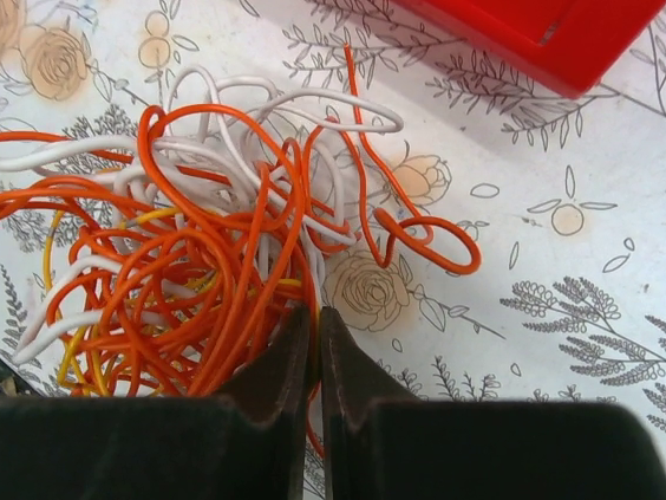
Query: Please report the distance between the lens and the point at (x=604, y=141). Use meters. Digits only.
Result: 0.139
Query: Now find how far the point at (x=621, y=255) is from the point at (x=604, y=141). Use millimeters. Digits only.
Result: 34
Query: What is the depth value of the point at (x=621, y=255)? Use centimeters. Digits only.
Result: 13.9
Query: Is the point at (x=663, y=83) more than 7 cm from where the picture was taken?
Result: yes
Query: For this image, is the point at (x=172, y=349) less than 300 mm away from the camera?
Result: yes
